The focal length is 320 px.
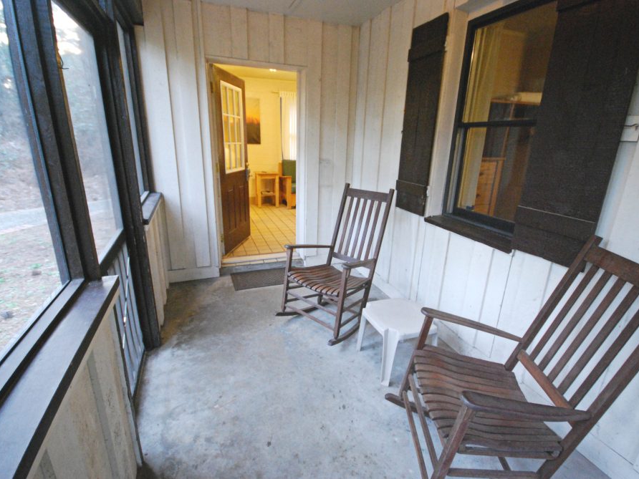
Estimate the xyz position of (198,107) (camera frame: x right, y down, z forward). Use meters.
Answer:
(-1.11, -1.21, 2.94)

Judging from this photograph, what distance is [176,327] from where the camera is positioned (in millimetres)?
2472

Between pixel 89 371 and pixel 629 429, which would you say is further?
pixel 629 429

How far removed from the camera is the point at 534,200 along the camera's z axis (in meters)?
1.64

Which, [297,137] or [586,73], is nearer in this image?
[586,73]

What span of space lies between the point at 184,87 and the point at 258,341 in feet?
7.50

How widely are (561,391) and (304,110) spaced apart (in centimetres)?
309

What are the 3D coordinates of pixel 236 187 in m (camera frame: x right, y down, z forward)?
(-1.02, -0.63, 3.91)

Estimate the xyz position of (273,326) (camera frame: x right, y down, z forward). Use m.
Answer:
(-0.36, 0.69, 2.53)

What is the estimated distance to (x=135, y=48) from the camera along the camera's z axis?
2679 millimetres

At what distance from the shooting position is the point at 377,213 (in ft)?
8.46

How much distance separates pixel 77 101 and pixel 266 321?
73.5 inches

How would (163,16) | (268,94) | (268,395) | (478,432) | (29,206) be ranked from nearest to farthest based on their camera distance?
(29,206) → (478,432) → (268,395) → (163,16) → (268,94)

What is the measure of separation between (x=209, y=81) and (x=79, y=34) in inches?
66.2

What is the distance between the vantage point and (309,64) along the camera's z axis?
3.25 m

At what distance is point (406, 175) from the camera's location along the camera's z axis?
8.78 ft

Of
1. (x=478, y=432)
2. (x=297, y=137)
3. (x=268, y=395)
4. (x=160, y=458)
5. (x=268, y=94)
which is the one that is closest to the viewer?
(x=478, y=432)

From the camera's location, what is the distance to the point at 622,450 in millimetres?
1394

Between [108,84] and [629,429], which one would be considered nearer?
[629,429]

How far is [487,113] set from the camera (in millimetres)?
2127

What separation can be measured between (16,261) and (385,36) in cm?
311

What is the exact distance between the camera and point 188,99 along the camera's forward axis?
2894 millimetres

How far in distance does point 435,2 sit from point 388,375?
2557 millimetres
